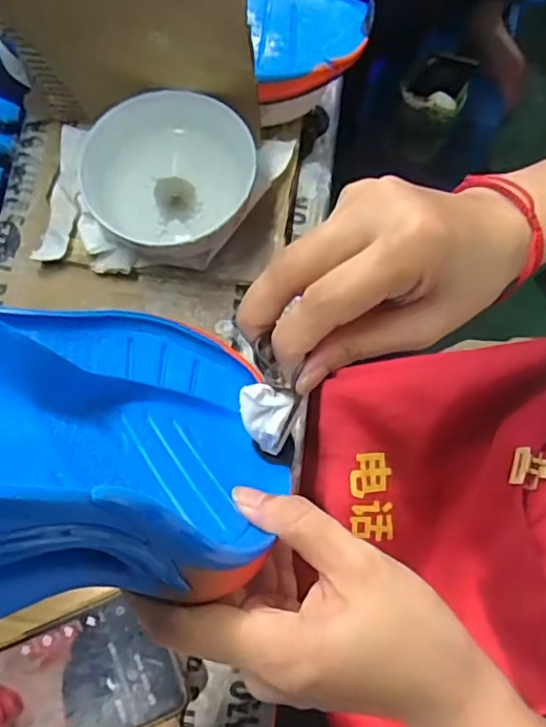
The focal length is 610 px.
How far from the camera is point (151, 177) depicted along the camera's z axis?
0.431m

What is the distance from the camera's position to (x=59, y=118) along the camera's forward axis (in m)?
0.472

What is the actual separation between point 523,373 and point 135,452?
1.010 ft

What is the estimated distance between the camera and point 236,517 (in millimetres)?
233

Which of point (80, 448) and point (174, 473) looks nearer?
point (80, 448)

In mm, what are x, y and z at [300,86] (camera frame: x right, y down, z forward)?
(17, -181, 427)

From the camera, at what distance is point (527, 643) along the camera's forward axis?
37.5 centimetres

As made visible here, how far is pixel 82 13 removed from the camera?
367 mm

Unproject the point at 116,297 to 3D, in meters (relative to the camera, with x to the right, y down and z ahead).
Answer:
(-0.111, -0.042, 0.433)

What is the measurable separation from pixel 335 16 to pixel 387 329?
29.4 cm

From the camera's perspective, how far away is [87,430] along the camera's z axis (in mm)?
199

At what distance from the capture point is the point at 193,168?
43.1 cm

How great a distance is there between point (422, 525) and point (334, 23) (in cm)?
36.2

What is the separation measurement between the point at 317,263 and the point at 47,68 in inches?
11.21

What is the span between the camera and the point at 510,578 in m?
0.383

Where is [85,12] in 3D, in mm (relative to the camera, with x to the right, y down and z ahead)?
(-108, -197, 366)

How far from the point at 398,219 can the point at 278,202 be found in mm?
220

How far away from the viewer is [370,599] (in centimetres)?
21.2

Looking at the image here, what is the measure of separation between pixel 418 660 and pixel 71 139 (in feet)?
1.334
